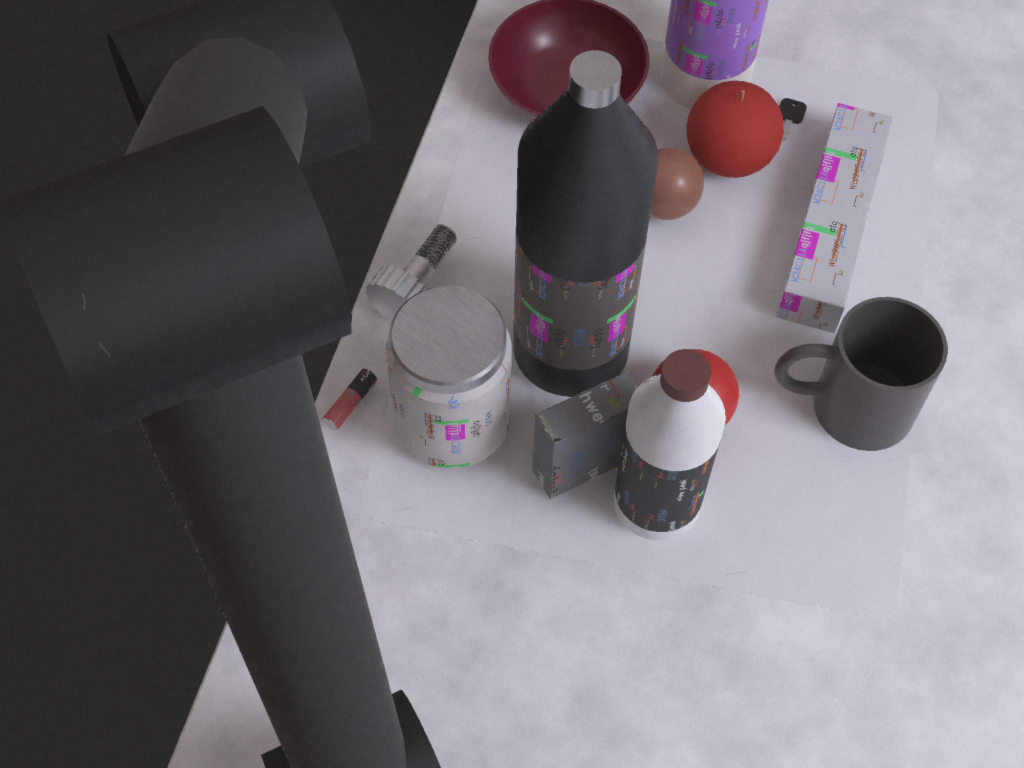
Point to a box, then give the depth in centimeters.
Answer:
(835,219), 114.5 centimeters

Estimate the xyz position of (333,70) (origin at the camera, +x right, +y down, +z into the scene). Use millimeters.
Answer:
(-75, -131, 624)

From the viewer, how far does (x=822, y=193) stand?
1.157 meters

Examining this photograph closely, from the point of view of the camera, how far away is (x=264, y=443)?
0.531 meters

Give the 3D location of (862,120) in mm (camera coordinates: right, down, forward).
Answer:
(281, -211, 1193)

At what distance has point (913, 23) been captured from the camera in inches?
50.99

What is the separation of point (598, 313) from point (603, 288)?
1.19 inches

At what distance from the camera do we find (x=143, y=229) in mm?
451

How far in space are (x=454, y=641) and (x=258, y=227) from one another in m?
0.601

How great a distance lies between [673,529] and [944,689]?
8.26 inches

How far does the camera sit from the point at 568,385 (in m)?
1.094

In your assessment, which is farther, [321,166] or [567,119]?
[321,166]

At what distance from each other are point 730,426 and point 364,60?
45.44 inches

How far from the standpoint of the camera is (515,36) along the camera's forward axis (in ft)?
4.100

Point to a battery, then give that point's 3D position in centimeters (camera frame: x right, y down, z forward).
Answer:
(349, 399), at (-11.9, 1.1, 109.1)

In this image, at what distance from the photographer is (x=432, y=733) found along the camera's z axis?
98.4cm

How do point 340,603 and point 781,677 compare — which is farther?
point 781,677

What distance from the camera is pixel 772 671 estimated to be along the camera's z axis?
1.007 metres

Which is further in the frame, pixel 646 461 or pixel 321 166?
pixel 321 166
